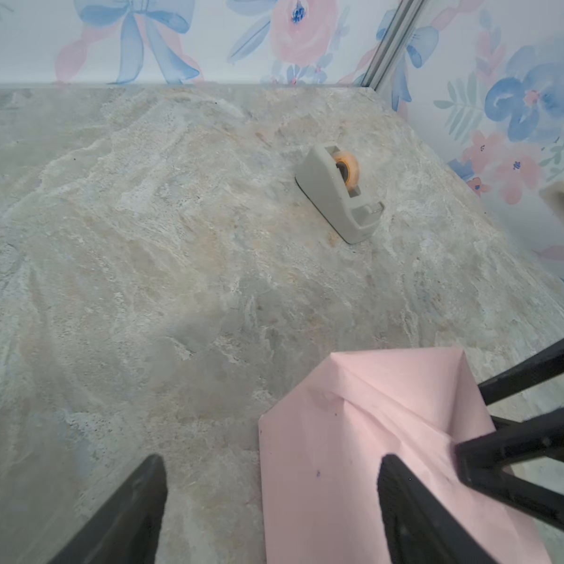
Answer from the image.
Input: Find the distance between the pink paper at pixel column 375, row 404 and the camera. Use cm. No need to be exact.
Output: about 13 centimetres
Input: How far ahead of your fingertips is the small beige tape dispenser, counting only the way the gripper faces in cm? No need to be exact.
Output: about 33 centimetres
Input: Gripper aimed at the small beige tape dispenser, within 4.9 centimetres? (yes/no)
Output: no
